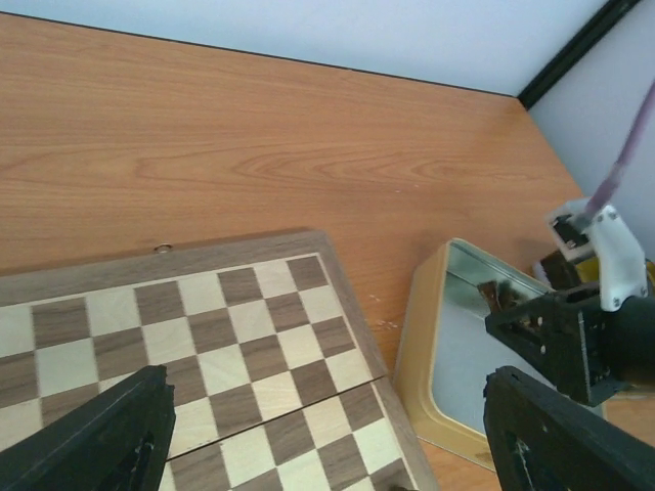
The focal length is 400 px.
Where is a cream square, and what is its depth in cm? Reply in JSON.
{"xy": [67, 367], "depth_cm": 24.6}
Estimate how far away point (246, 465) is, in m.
0.255
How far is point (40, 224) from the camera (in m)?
0.308
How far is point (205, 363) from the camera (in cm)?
27.9
